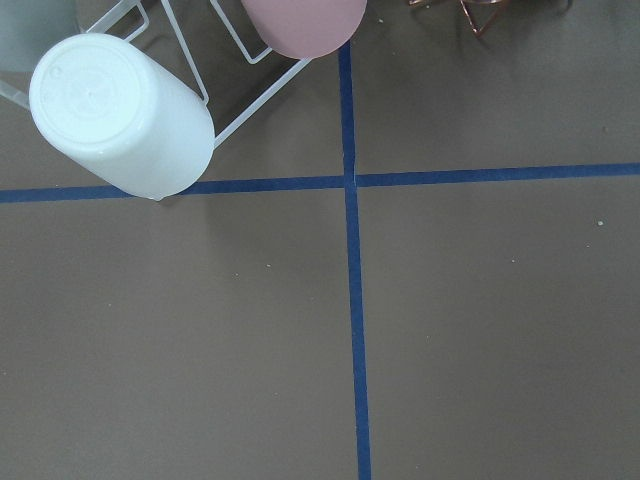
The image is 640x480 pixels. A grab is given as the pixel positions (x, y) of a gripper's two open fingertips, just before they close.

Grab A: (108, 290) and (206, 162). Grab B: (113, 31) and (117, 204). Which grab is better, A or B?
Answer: B

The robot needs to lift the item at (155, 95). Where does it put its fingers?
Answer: [[80, 185], [175, 55]]

